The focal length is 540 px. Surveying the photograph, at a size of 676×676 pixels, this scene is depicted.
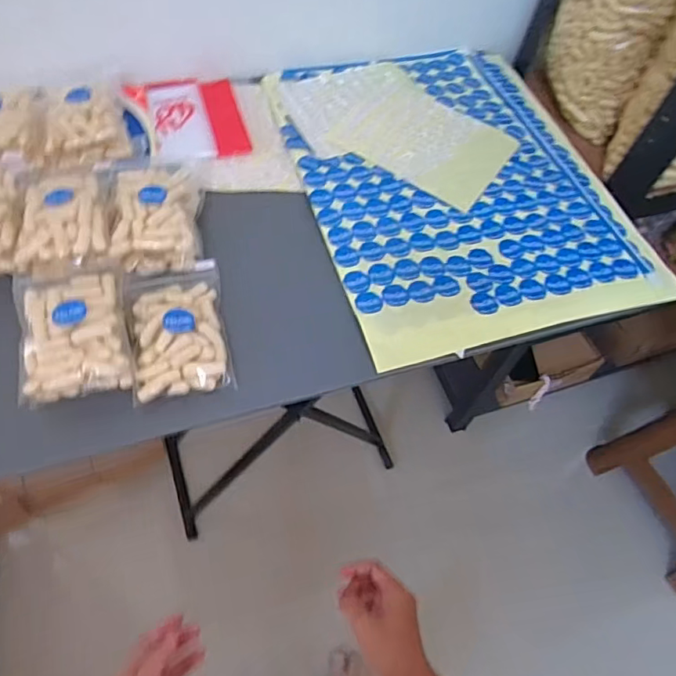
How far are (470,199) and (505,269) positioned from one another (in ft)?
0.343

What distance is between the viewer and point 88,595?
1.432m

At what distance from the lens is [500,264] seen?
0.610 metres

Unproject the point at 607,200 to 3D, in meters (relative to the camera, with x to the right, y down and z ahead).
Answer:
(0.338, -0.176, 0.679)

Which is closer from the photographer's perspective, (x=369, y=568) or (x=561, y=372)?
(x=369, y=568)

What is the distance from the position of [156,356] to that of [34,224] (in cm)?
18.9

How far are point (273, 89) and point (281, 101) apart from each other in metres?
0.029

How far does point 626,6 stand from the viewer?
2.166ft

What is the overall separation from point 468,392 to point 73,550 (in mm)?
1092

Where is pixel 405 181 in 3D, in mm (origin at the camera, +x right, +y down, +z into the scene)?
(83, -197, 659)

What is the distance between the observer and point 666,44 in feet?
2.197

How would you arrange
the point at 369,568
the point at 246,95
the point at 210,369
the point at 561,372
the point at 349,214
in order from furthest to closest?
1. the point at 561,372
2. the point at 246,95
3. the point at 349,214
4. the point at 369,568
5. the point at 210,369

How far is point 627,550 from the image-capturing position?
58.56 inches

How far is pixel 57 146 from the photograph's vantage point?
22.96 inches

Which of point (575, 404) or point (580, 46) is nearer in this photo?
point (580, 46)

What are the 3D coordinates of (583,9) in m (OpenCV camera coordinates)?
(0.326, -0.437, 0.692)

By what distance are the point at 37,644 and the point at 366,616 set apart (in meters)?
1.235

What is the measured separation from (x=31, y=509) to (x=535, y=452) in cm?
134.0

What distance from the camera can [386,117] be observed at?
0.724 m

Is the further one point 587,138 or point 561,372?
point 561,372

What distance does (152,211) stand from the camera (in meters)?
0.535

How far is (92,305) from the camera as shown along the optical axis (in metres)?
0.491

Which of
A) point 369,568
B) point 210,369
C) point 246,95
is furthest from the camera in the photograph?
point 246,95
